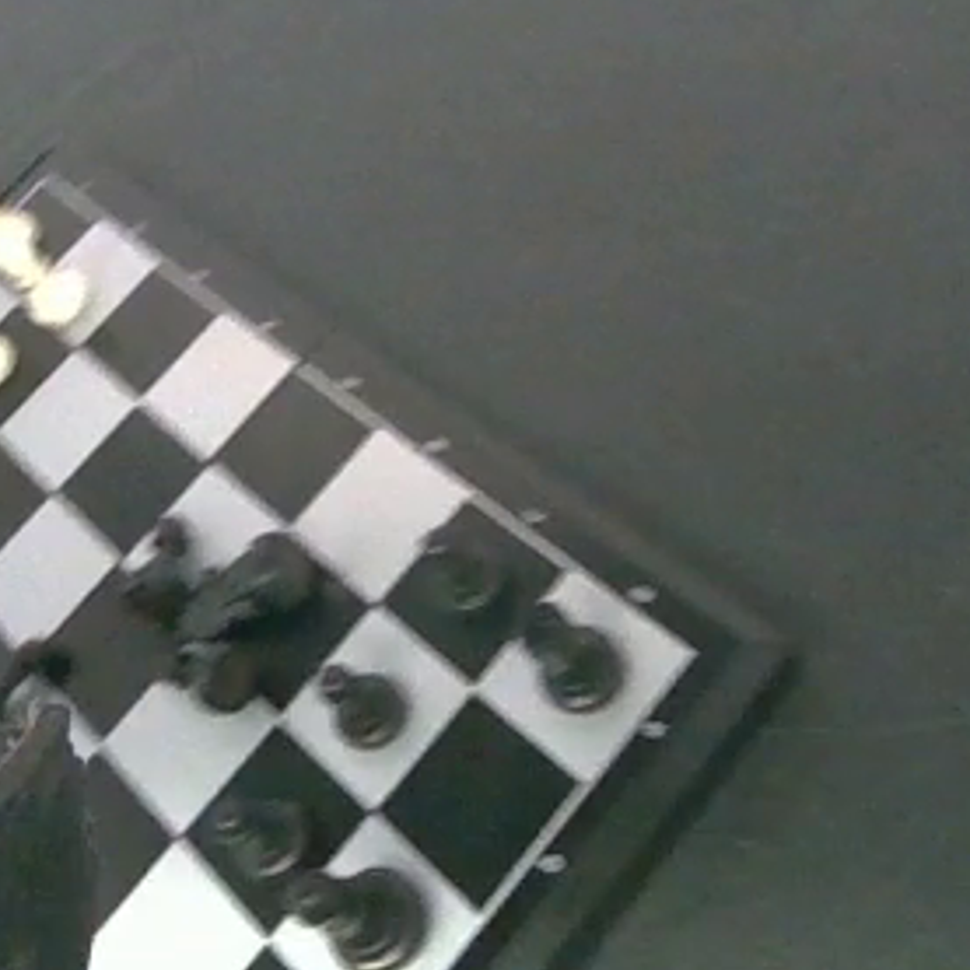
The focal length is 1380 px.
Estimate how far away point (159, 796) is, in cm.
29.2
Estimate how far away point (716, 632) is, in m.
0.270
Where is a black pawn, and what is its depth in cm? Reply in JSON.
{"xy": [576, 663], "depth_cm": 26.6}
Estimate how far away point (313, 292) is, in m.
0.376
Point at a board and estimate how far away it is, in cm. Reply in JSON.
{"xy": [197, 400], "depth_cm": 34.8}
